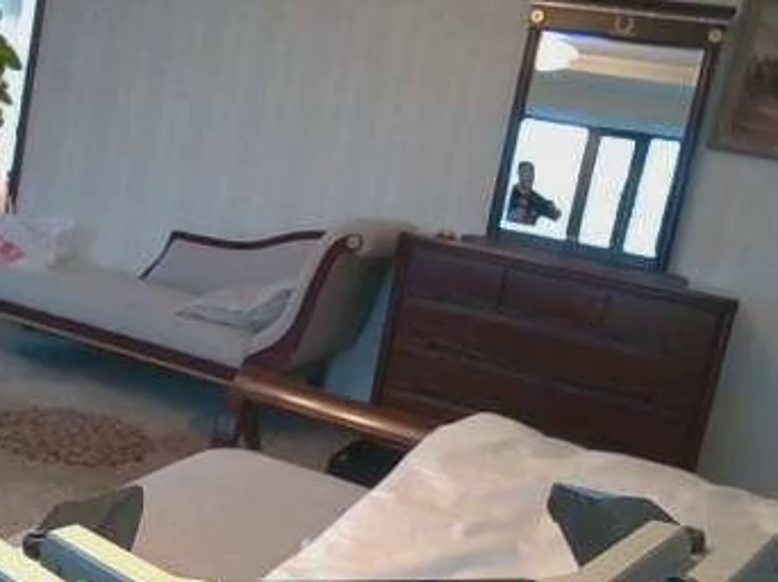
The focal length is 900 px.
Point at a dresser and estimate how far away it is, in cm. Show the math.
Pixel: (594, 353)
Edges: (389, 316), (715, 379)
Size in the image = sqrt((715 - 389)**2 + (379 - 316)**2) = 332 px
Physical size ~ 148.4 cm
Depth = focal length * physical size / size in the image = 900 * 148.4 / 332 = 402.3 cm
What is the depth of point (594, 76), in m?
4.548
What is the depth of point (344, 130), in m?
5.003
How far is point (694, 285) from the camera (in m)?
4.507
